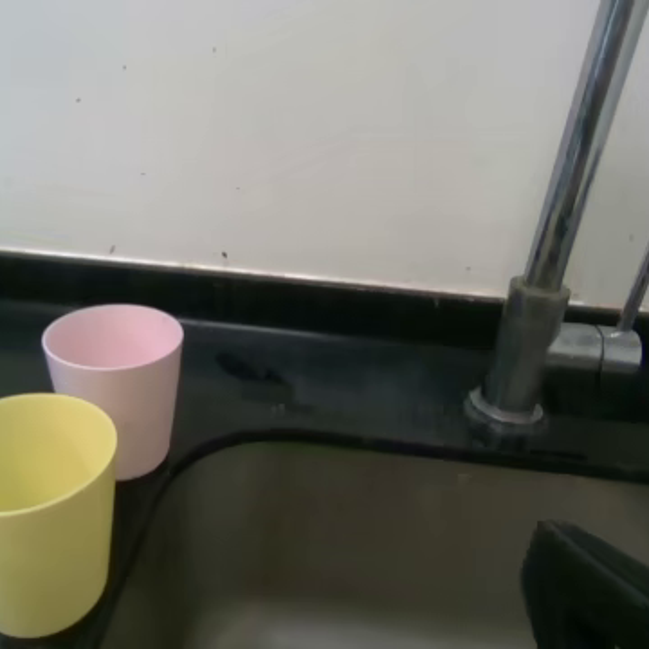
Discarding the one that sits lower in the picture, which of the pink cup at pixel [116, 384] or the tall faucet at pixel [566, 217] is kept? the tall faucet
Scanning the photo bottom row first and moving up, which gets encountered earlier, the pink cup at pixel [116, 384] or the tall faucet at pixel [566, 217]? the pink cup
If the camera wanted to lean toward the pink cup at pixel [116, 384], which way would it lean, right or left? left
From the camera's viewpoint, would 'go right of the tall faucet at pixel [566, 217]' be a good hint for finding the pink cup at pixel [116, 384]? no
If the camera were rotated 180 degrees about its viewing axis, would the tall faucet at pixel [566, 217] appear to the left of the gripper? yes
